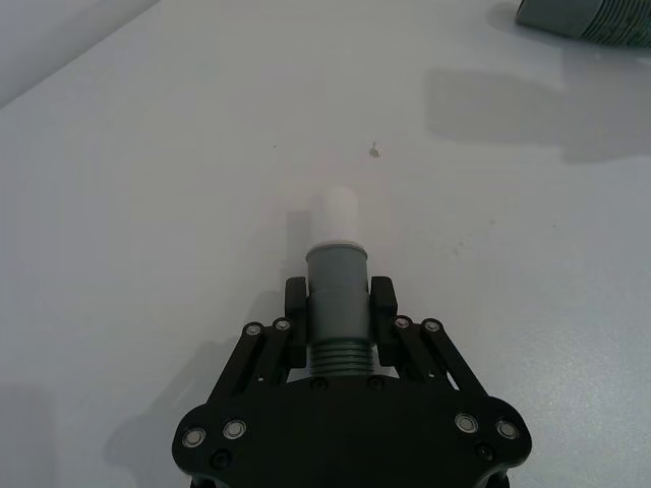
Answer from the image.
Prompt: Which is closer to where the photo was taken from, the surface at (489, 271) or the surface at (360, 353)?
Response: surface at (360, 353)

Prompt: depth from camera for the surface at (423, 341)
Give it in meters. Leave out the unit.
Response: 0.147

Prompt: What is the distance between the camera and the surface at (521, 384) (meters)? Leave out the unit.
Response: 0.163

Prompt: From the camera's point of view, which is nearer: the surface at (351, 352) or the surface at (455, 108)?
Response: surface at (351, 352)

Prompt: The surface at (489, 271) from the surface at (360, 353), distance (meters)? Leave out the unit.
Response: 0.077

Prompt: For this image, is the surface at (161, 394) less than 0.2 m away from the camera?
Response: yep

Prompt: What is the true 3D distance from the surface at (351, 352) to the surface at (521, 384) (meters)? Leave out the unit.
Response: 0.075

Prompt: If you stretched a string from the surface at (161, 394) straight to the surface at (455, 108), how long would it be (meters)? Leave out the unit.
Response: 0.209

